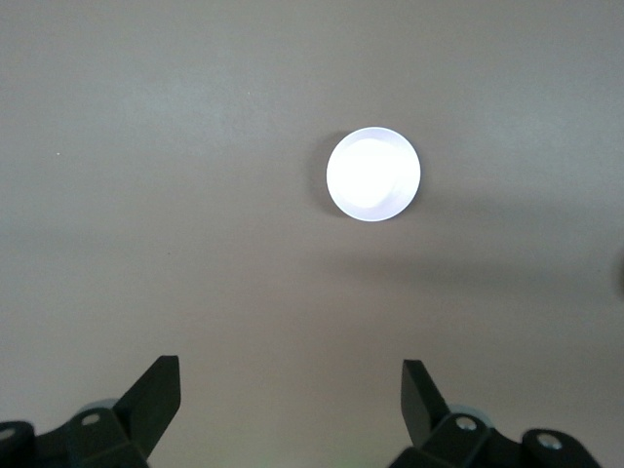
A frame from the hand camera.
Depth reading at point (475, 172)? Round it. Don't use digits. Fifty-two centimetres
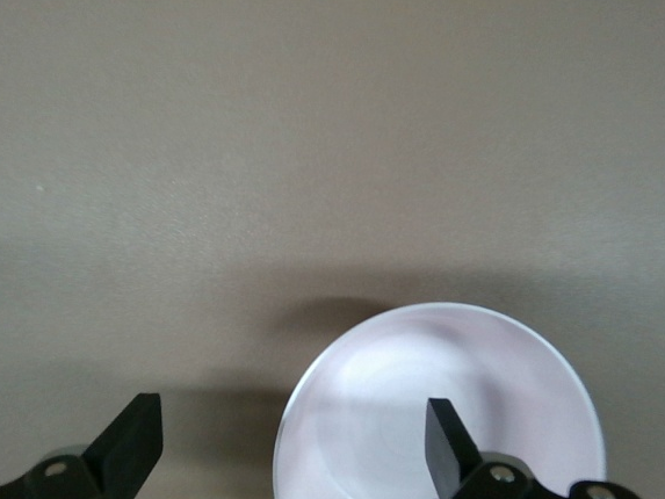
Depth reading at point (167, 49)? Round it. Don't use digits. Twenty centimetres
